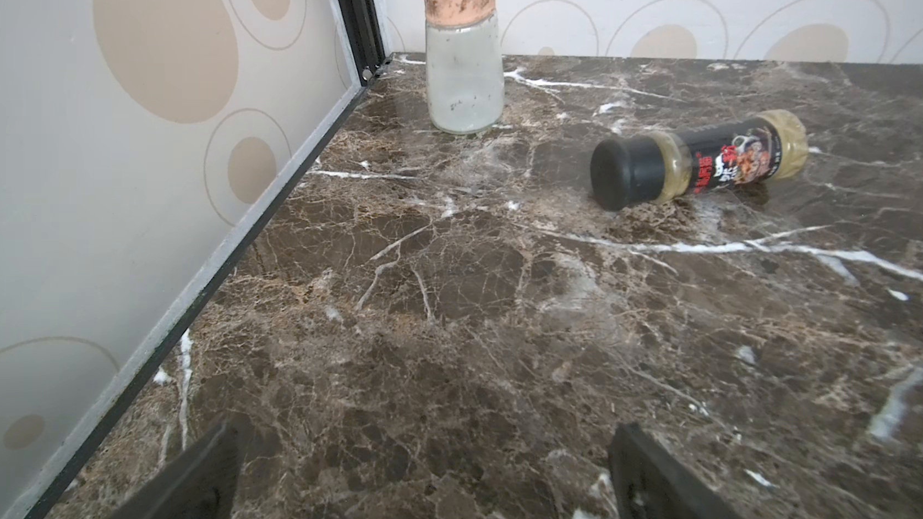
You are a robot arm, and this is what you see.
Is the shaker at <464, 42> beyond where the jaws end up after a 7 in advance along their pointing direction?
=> yep
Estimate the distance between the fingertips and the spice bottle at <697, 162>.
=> 20.6 cm
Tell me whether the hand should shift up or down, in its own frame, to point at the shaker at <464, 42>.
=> up
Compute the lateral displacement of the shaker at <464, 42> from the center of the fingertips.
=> 2.8 cm to the right
